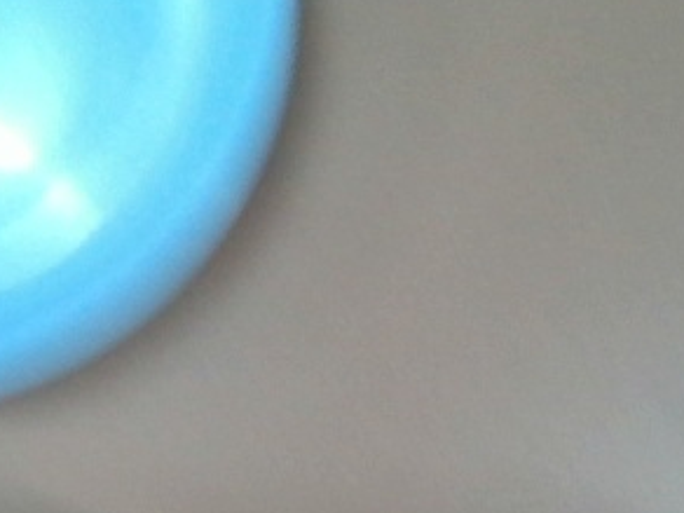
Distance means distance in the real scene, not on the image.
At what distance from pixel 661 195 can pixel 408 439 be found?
9.1cm

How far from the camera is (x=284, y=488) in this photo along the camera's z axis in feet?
0.76

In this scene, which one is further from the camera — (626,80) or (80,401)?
(626,80)

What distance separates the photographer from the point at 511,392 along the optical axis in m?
0.24

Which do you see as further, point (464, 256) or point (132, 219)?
point (464, 256)

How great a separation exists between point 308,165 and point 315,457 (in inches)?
2.99

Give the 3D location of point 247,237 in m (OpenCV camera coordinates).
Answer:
(-0.025, -0.005, 0.238)

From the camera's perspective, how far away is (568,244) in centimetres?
24.6

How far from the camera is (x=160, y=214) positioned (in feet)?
0.73

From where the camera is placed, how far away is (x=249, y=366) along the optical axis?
234 millimetres

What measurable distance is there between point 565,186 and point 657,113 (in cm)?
3.0

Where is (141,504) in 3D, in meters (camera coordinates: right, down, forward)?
(-0.052, 0.064, 0.226)

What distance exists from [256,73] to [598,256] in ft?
0.33

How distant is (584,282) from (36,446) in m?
0.15

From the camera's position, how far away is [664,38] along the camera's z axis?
0.26 meters

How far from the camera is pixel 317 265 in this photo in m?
0.24

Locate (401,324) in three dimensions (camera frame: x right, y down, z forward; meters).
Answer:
(0.015, 0.018, 0.239)

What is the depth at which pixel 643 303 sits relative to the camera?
24.6cm

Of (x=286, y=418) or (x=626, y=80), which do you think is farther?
(x=626, y=80)

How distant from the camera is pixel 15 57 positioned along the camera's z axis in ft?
0.76

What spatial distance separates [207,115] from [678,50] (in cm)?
12.4
